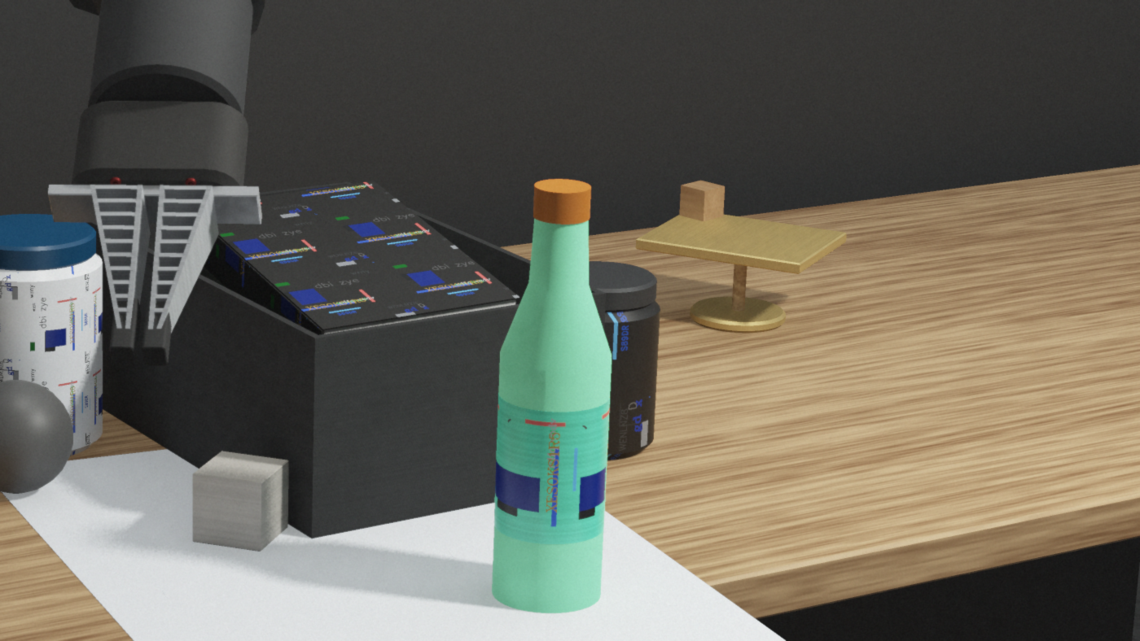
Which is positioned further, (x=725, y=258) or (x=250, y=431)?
(x=725, y=258)

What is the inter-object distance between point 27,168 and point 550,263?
71.3 cm

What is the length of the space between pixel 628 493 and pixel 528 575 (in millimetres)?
206

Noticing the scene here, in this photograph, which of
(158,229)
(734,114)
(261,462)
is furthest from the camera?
(734,114)

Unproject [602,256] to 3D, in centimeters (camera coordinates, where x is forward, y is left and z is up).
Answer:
(236.8, -2.5, 4.9)

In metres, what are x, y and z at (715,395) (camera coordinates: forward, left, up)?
(2.046, -0.097, -0.050)

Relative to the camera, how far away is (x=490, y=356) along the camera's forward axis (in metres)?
1.80

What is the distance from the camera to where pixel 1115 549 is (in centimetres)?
294.7

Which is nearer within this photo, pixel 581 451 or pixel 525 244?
pixel 581 451

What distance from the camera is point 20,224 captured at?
6.162 ft

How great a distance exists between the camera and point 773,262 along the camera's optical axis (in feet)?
7.03

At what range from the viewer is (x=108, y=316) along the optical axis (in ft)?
6.37

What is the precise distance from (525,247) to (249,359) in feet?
2.02

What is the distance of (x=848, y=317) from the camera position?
2235 millimetres

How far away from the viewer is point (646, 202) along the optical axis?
8.313 feet

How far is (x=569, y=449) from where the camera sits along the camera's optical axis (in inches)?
64.58

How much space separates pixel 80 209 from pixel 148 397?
521 millimetres
